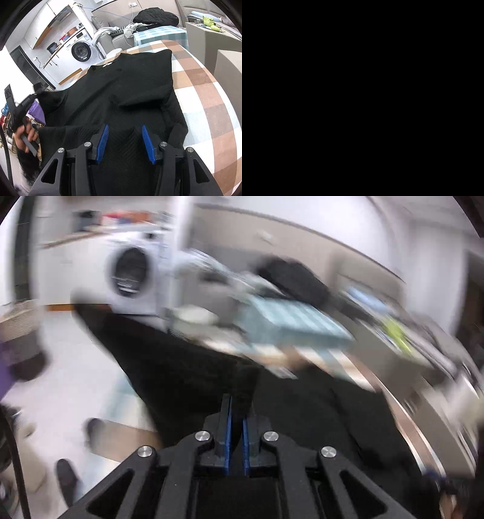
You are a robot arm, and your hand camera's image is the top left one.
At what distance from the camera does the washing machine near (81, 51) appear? Around 180.1cm
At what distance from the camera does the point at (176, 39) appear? Around 71.3cm
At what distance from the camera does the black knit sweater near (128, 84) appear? Around 25.8cm
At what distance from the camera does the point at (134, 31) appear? Around 113.8cm
